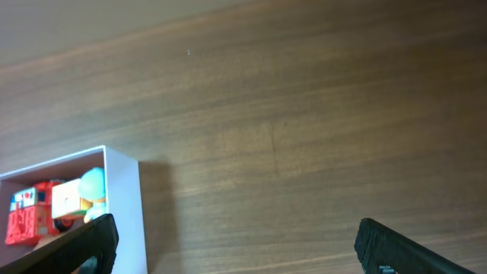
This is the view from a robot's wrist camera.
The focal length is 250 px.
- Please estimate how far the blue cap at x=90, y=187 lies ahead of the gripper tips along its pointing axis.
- 21.2 cm.
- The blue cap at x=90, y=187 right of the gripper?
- No.
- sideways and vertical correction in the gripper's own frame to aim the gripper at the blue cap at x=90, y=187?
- Left 21.5 cm, then down 13.9 cm.
